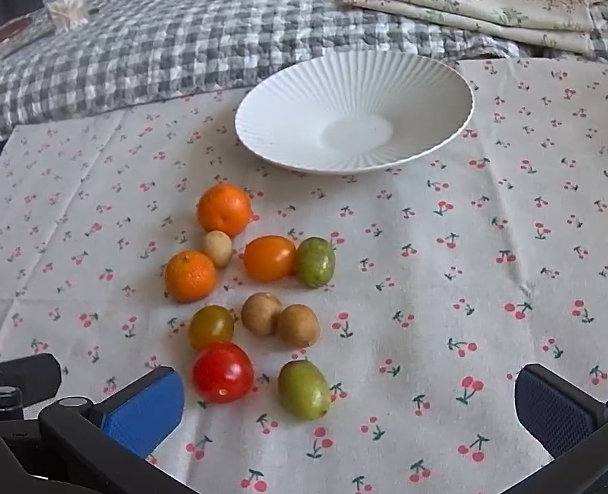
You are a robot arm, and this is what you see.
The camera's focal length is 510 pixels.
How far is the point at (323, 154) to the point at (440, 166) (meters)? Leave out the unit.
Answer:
0.104
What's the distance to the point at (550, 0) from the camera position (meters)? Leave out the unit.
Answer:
0.540
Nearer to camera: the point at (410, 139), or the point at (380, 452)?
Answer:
point at (380, 452)
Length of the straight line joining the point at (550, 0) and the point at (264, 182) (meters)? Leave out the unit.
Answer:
0.441
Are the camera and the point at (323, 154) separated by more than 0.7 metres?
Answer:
nope
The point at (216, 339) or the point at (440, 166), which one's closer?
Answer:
point at (216, 339)
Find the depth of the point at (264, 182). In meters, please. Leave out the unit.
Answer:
0.446
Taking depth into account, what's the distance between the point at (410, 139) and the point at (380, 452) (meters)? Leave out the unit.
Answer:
0.279
